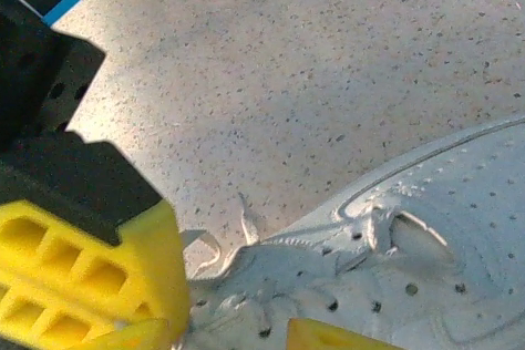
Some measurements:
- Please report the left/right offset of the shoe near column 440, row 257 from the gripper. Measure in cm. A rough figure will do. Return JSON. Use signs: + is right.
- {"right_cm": 7}
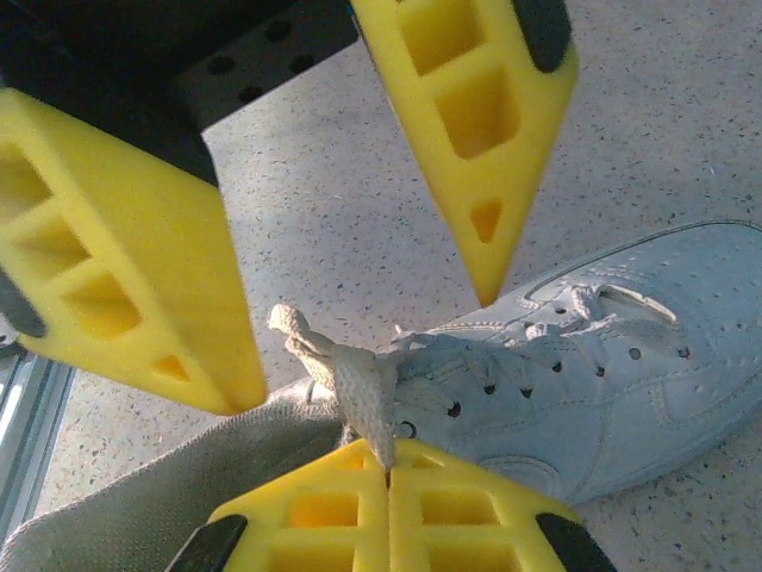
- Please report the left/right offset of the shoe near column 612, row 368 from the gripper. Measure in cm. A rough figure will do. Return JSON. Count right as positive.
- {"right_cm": 7}
